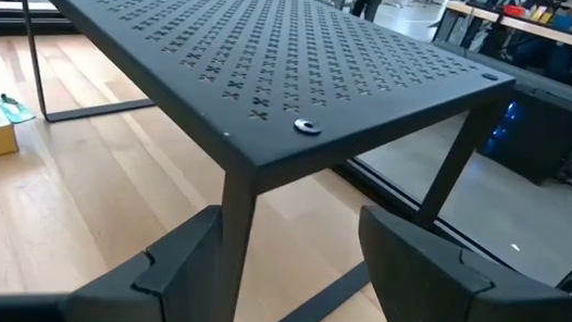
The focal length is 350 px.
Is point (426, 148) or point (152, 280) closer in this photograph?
point (152, 280)

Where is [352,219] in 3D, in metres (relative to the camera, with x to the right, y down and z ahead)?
(0.061, 0.054, 0.330)

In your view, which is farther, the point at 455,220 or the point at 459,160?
the point at 455,220

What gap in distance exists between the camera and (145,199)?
0.289 metres

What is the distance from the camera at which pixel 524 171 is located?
2151mm

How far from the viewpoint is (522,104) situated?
6.911 feet

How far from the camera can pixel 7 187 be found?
0.262 m

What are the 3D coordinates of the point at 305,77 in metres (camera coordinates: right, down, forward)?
(0.009, -0.039, 0.165)

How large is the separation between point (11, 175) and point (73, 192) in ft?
0.177

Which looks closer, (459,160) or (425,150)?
(459,160)

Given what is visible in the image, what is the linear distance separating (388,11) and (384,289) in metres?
4.733

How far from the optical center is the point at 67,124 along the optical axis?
1.139 ft

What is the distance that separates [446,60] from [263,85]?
0.540 ft

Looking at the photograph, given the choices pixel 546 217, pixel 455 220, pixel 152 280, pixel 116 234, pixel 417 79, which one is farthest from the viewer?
pixel 546 217

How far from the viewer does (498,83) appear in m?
0.229

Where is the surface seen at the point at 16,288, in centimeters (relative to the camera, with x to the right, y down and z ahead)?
(-16.4, 7.8, 20.2)

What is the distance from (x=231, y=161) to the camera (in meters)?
0.107

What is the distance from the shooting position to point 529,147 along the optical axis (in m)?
2.113

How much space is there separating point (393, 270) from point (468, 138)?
22.4 cm

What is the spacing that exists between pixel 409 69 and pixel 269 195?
0.170m

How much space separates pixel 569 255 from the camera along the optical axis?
1620mm

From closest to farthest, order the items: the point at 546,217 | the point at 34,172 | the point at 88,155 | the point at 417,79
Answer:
the point at 417,79, the point at 34,172, the point at 88,155, the point at 546,217

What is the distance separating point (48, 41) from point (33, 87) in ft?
0.522
